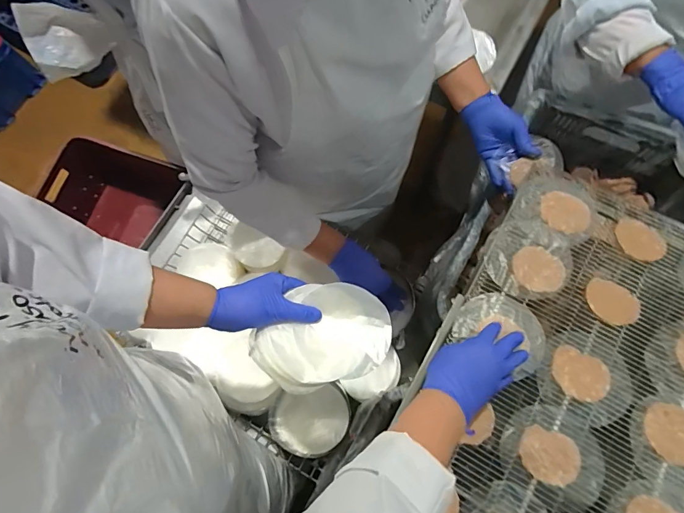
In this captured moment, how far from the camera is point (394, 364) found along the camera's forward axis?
30.24 inches

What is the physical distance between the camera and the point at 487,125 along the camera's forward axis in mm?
713

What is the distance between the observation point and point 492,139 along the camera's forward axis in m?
0.723

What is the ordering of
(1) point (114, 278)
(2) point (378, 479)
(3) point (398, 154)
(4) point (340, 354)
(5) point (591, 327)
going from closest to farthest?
1. (2) point (378, 479)
2. (1) point (114, 278)
3. (4) point (340, 354)
4. (5) point (591, 327)
5. (3) point (398, 154)

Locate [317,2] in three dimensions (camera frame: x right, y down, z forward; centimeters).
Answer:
(-2.6, -26.1, 41.2)

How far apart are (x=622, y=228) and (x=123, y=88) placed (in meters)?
2.073

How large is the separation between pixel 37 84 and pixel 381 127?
2097mm

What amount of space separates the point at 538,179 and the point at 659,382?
0.327 meters

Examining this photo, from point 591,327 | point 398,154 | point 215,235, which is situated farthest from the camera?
point 215,235

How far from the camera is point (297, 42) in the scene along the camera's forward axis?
42.1cm

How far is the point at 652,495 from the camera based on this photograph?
49.8cm

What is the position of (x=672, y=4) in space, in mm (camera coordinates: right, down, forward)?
(557, -425, 698)

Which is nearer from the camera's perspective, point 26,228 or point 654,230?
point 26,228

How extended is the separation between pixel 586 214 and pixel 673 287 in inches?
5.94

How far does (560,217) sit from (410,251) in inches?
45.60

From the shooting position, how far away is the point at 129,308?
15.68 inches

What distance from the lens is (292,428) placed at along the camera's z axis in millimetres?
701

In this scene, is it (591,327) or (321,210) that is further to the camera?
(321,210)

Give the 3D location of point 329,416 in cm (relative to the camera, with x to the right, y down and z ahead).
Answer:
(-2.3, 28.5, 70.8)

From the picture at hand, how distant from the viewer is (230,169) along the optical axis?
57.3 cm

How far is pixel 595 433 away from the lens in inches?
20.49

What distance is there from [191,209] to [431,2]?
67.9cm

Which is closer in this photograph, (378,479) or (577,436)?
(378,479)
